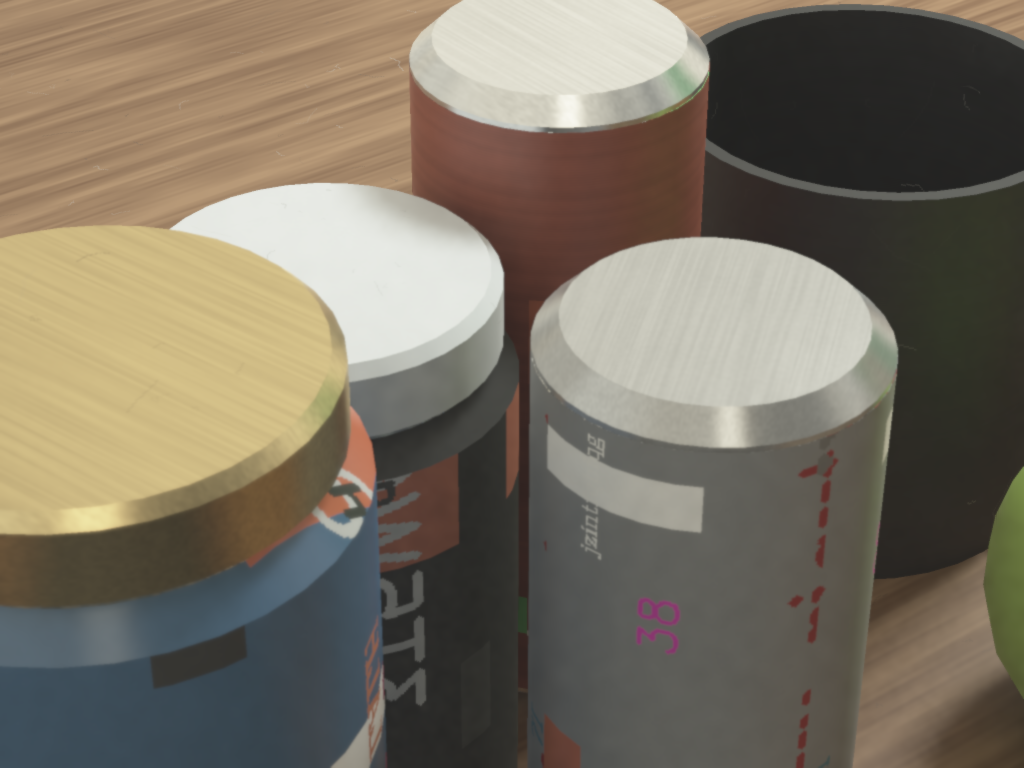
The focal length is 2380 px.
In terms of distance to the camera, between the spot at pixel column 254, row 307 and the spot at pixel column 489, row 189 the larger belongs to the spot at pixel column 489, row 189.
From where the picture was taken, the spot at pixel column 42, row 655 is about 11.3 in away.
From the camera, the spot at pixel column 475, row 73 is more distant than the spot at pixel column 335, row 439 by 4.0 in.
The range from the camera to the spot at pixel column 807, row 425 is 12.8 in.
The 3D distance between the spot at pixel column 807, row 425 and the spot at pixel column 335, row 439 comes to 2.6 in.
The range from the camera to the spot at pixel column 597, row 314 is 13.5 in.
In the real scene, the spot at pixel column 475, row 73 and the spot at pixel column 42, row 655 are separated by 6.1 in, point to point.
